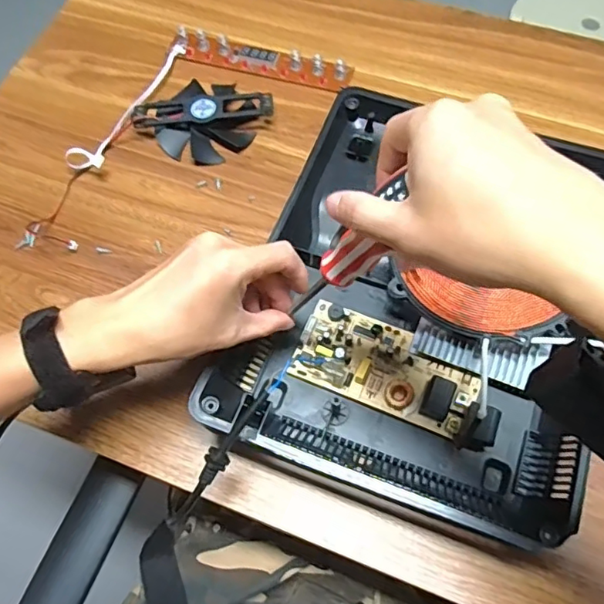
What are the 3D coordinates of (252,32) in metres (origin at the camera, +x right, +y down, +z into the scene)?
(-0.057, -0.307, 0.647)

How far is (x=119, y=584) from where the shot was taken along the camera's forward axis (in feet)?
1.933

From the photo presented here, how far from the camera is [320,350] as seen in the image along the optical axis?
1.435 ft

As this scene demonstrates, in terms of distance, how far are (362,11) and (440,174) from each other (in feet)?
1.694

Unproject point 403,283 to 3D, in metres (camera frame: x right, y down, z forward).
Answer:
(0.081, -0.014, 0.441)

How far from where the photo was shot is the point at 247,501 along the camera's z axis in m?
0.417

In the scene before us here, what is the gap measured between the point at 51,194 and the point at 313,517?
1.325ft

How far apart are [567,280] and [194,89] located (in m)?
0.499

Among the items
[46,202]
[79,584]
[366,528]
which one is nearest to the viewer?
[366,528]

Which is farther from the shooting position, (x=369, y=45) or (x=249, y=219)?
(x=369, y=45)

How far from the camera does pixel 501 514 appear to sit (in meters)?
0.387

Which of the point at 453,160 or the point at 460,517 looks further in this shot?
the point at 460,517

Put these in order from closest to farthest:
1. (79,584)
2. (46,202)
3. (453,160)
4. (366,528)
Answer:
1. (453,160)
2. (366,528)
3. (79,584)
4. (46,202)

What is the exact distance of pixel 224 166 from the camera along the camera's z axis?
1.845 ft

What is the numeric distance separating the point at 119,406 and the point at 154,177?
0.768ft

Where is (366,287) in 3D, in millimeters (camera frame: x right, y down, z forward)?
(56, -12, 477)

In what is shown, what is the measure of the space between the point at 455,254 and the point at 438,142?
50 millimetres

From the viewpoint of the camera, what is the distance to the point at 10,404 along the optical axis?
1.093 ft

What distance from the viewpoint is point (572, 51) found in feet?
2.042

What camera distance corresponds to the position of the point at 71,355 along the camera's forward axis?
33.4 cm

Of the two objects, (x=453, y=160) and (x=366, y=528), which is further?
(x=366, y=528)

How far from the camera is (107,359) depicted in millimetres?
345

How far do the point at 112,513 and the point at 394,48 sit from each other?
0.569 m
